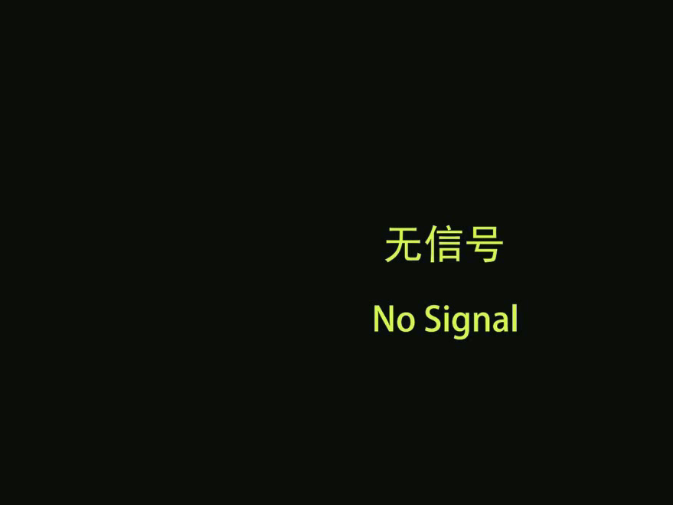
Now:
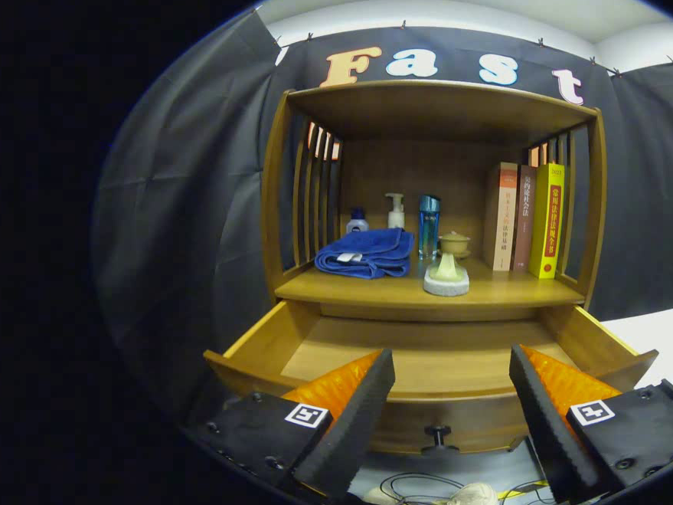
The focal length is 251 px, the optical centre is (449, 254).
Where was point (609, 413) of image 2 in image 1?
moved
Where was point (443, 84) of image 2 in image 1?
out of view
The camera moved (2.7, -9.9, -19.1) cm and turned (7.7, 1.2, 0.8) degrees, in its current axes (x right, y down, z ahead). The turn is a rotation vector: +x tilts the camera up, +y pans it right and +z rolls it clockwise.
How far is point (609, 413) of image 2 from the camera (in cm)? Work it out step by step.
Same point in image 1: it moved, so can't triangulate
Estimated depth ≈ 5.5 cm
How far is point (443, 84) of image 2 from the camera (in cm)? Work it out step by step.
Same point in image 1: out of view, so can't triangulate
Estimated depth ≈ 30.6 cm
